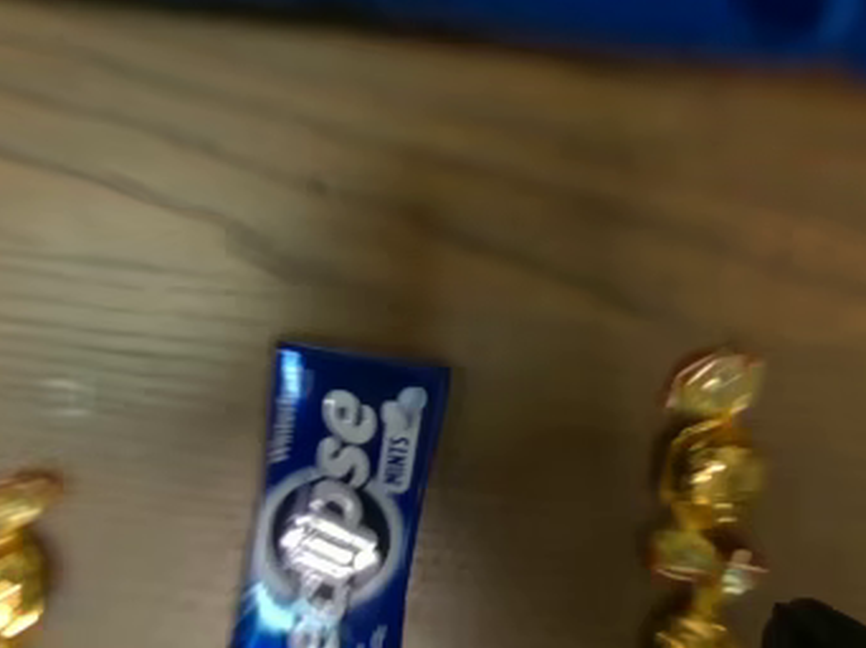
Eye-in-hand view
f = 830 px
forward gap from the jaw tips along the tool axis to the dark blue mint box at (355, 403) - 8 centimetres
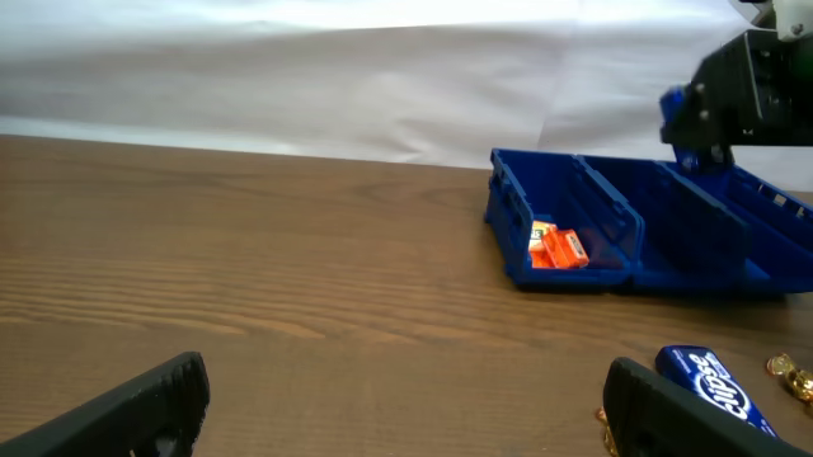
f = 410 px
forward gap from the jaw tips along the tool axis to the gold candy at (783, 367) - 18 centimetres
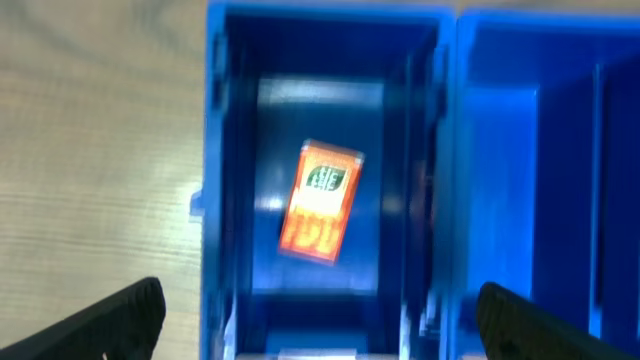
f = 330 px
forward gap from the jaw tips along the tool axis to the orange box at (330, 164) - 10 centimetres
